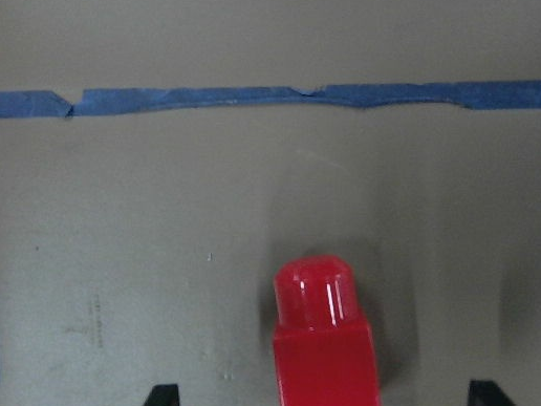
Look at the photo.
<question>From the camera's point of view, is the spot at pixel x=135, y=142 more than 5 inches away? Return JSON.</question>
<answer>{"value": true}</answer>
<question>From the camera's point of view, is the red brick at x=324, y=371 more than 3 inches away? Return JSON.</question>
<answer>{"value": true}</answer>
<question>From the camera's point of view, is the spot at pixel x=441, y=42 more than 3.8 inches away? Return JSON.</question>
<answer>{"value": true}</answer>
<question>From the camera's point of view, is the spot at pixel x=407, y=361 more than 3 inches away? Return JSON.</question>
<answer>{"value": true}</answer>
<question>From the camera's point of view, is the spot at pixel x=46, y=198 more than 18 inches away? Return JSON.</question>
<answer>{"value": false}</answer>
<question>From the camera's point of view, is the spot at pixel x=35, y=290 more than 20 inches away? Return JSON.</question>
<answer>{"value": false}</answer>
